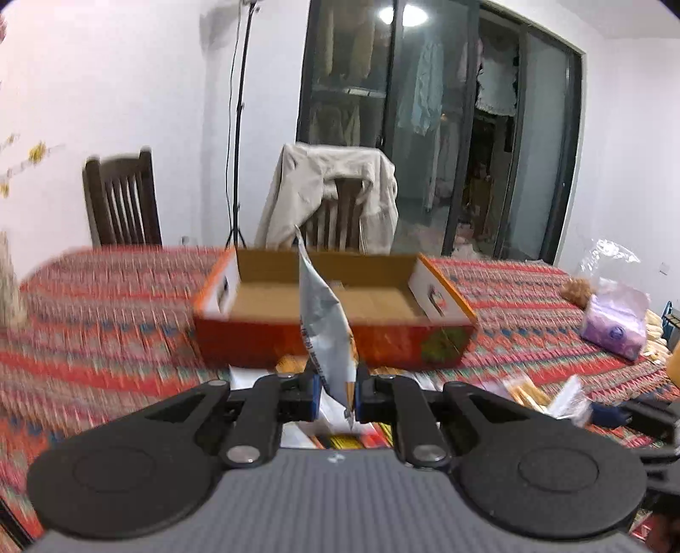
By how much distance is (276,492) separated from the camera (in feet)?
0.157

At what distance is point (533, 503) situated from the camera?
0.122ft

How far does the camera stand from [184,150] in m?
1.411

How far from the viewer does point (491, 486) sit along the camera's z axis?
44mm

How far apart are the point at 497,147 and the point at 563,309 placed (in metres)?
3.518

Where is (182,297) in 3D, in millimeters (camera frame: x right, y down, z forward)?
(-247, 21, 467)

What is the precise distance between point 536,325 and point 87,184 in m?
1.100

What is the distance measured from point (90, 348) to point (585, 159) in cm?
314.6

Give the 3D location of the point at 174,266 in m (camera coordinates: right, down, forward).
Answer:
(-0.322, -0.034, 0.570)

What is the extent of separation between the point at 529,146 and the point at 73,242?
2.742 meters

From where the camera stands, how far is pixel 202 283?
517 millimetres

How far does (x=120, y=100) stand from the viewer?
713 mm

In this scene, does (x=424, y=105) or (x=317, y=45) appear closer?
(x=317, y=45)

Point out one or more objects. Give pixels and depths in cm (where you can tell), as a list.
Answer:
- purple tissue pack [614,321]
- jacket [331,192]: 127.3 cm
- white-and-orange cracker packet [325,328]: 12.4 cm

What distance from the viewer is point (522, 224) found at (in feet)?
7.472

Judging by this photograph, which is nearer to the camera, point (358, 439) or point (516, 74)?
point (358, 439)

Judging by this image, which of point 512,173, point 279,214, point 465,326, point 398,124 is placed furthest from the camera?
point 398,124

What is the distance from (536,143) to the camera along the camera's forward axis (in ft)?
6.435
